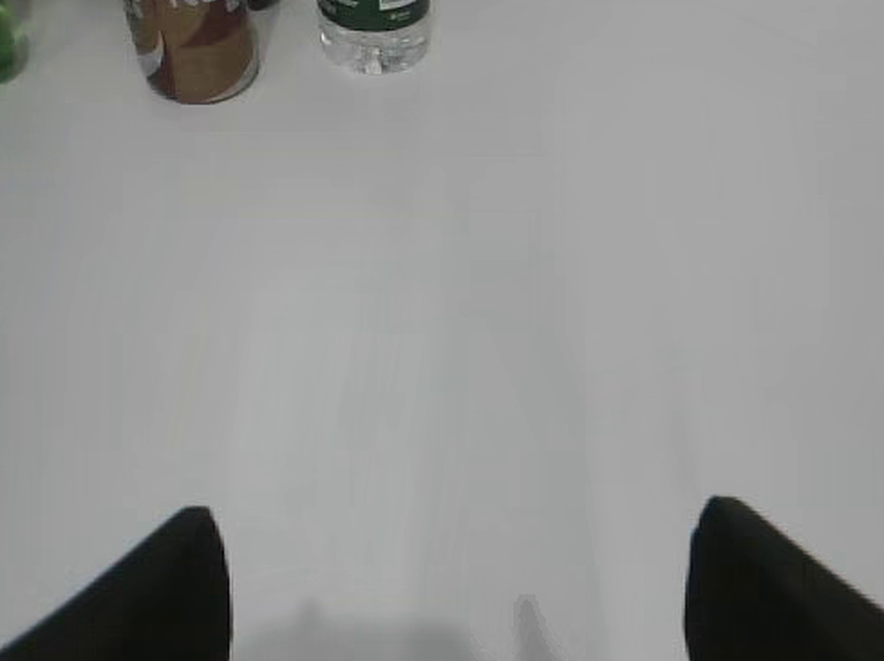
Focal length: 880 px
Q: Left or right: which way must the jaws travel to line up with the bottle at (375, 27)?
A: Left.
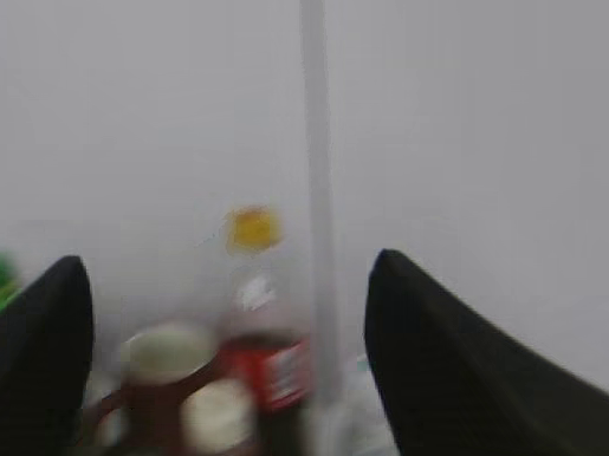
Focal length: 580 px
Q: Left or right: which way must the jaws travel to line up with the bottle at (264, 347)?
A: Right.
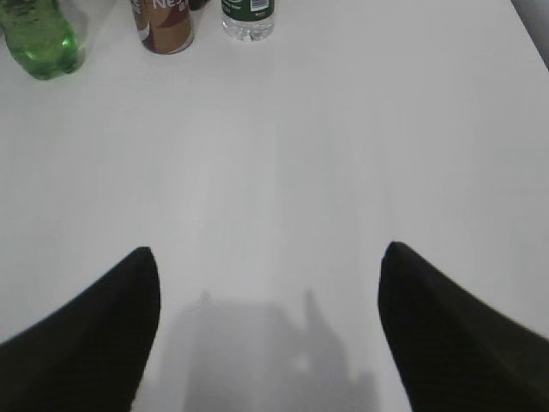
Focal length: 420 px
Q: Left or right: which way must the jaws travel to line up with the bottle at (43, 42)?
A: Left.
